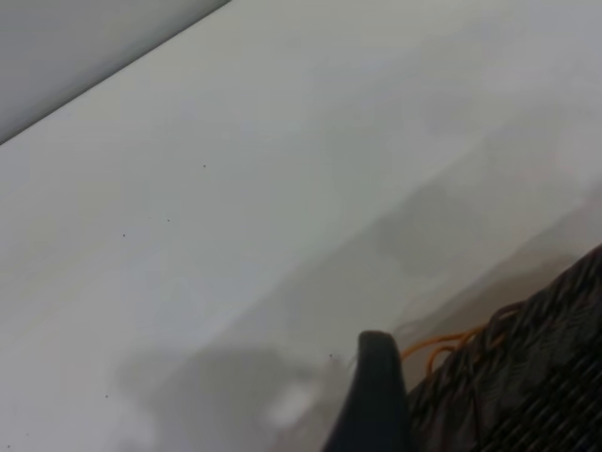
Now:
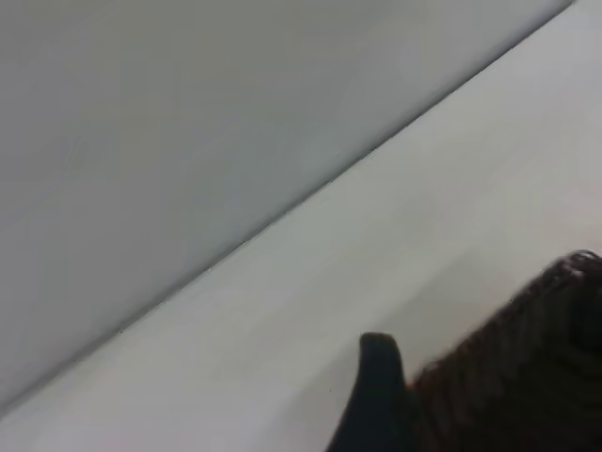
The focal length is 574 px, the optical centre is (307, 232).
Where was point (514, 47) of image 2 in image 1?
out of view
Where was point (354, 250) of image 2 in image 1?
[311, 91]
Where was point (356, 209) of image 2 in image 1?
[315, 22]
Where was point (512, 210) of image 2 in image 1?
[570, 42]
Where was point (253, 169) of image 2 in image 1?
out of view
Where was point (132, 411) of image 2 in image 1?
out of view
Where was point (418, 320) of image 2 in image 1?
[416, 215]
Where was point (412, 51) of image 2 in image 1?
out of view
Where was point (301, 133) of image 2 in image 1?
out of view
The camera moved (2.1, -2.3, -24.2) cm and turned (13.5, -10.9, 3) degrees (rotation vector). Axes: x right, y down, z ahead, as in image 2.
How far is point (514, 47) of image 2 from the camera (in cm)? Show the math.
Match in image 1: out of view, so can't triangulate
Depth ≈ 71.9 cm
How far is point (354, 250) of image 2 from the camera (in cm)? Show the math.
Match in image 1: (311, 91)
Lens distortion: small
With the camera's turn undone = (311, 91) rotated by (-13.5, 10.9, -3) degrees = (417, 225)
Parallax in x = 417 - 354 = 63 px
Pixels from centre = 417 - 307 = 110 px
Depth = (focal length * move right - pixels from centre * move ahead) / parallax = (574 * 2.1 - 110 * (-24.2)) / 63 = (1205.4 - (-2662)) / 63 = 3867.4 / 63 = 61.4 cm
